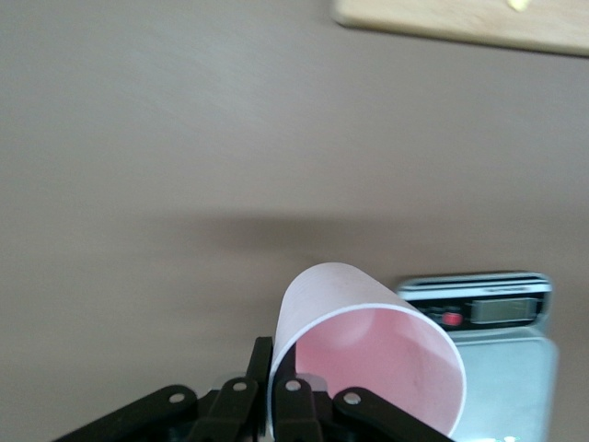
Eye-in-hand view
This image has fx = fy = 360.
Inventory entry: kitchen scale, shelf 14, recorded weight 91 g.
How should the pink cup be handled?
Grip its wall gently so it doesn't bend, and turn it upright before putting anything in it.
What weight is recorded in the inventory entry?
The recorded weight is 91 g.
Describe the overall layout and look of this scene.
The view shows a plain grey-brown surface with a lot of empty space on the left and in the middle. The few items are gathered toward the right side, and black gripper fingers reach in from the bottom edge. The picture is slightly soft, with a dark, blurry shadow across the surface.
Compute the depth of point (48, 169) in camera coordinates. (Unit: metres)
0.267
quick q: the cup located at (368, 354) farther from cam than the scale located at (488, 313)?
No.
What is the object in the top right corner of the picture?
A light wooden board
